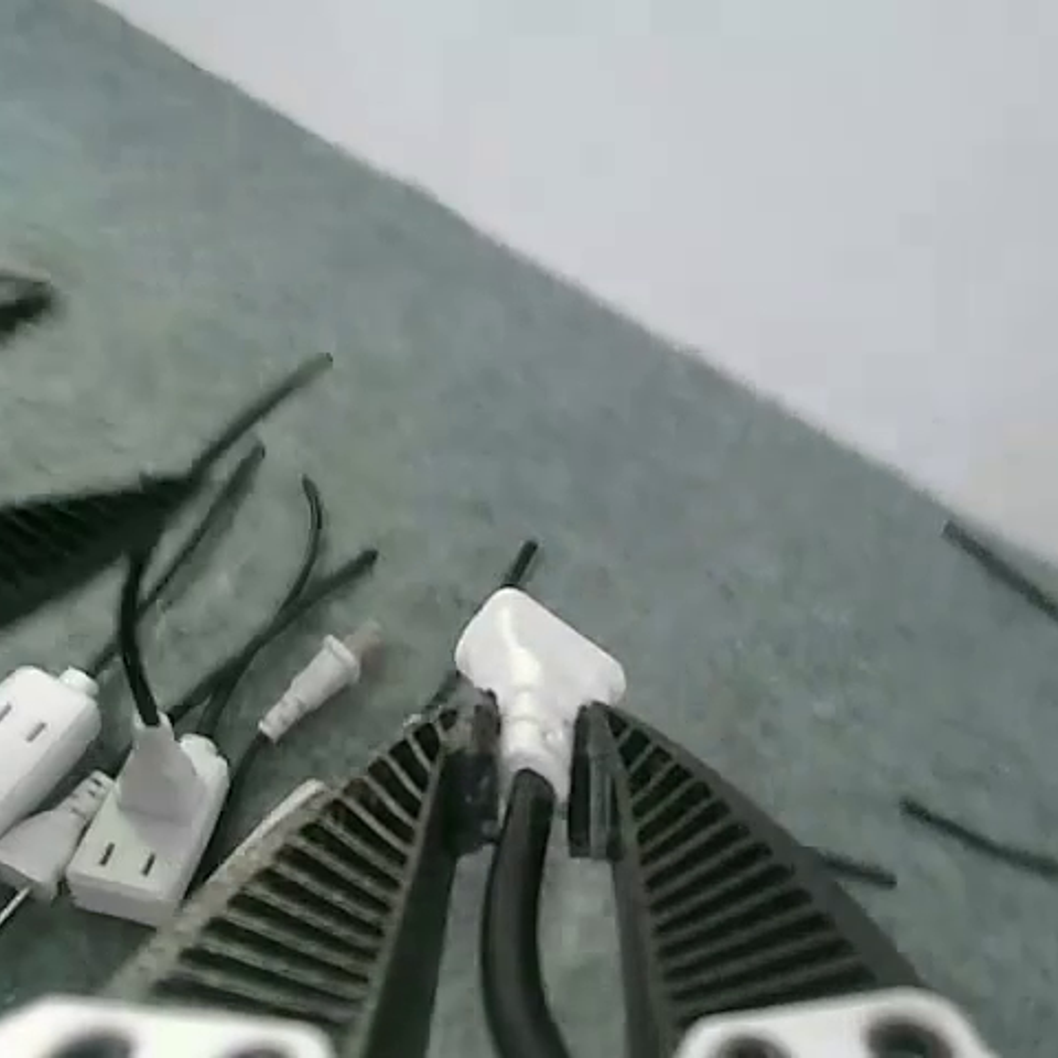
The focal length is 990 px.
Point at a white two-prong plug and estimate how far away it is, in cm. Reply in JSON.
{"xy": [29, 858], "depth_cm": 28.5}
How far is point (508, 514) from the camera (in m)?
0.418
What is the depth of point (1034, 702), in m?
0.420
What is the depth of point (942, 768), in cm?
38.9
